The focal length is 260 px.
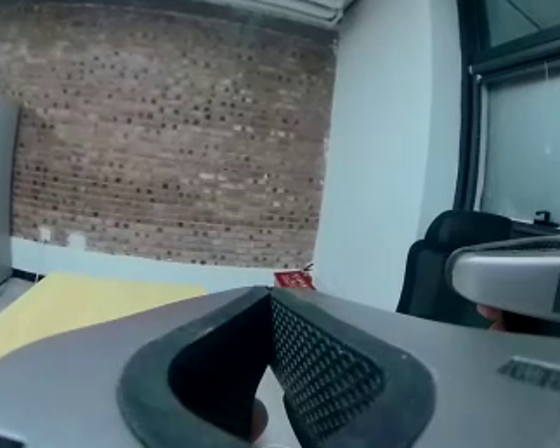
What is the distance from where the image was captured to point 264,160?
2038 mm

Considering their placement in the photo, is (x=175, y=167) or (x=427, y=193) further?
(x=175, y=167)

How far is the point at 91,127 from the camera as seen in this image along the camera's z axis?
1592mm

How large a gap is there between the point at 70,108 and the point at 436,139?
7.985ft

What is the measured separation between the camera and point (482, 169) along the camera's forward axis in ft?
3.81

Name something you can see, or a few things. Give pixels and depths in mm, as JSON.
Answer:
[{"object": "table", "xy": [65, 306], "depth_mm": 649}]

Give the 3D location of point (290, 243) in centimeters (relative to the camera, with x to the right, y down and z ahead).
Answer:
(8.9, 17.2, 228.5)

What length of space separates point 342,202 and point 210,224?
103.0cm

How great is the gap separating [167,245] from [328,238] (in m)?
1.28

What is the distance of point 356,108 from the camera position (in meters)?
1.73

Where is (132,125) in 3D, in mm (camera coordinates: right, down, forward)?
(-1107, -692, 1682)

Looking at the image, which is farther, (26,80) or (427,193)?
(26,80)

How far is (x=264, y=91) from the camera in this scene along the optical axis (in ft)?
6.21

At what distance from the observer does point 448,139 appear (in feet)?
3.81

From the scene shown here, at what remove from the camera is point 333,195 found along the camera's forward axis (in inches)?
81.44

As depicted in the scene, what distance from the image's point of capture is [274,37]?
179.4 cm

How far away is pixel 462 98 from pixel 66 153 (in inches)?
104.14
